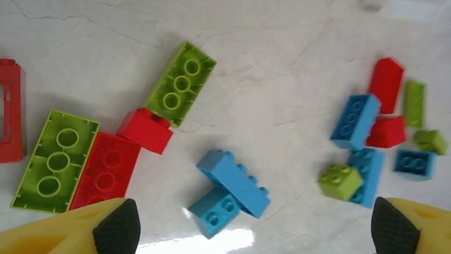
Input: Which is safer from a crop that removes the top part of the photo, the lime green lego at pixel (x=47, y=187) or the blue brick at pixel (x=351, y=132)? Answer in JSON.
Output: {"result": "the lime green lego"}
Input: To slide the lime green lego at pixel (x=47, y=187) away from the light blue lego at pixel (x=367, y=160), which way do I push it, right or left, from the camera's view? Answer in JSON.
Output: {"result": "left"}
Input: Sorting items by how far they are from the camera, farthest first, does the light blue lego at pixel (x=367, y=160) come after the lime green lego at pixel (x=47, y=187)? Answer in JSON.
Output: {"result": "no"}
Input: Suppose a straight sweep across the picture passes the lime green lego at pixel (x=47, y=187) and then the light blue lego at pixel (x=367, y=160). Does it end on the left or right side? Answer in JSON.
Output: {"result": "right"}
Input: If the blue brick at pixel (x=351, y=132) is ranked as less distant from the camera than the lime green lego at pixel (x=47, y=187), is that ranking correct or wrong? Answer in JSON.
Output: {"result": "wrong"}
Input: I want a half-size crop that excludes the blue brick at pixel (x=351, y=132). Which half do I discard, left or right? Answer in JSON.
Output: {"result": "right"}
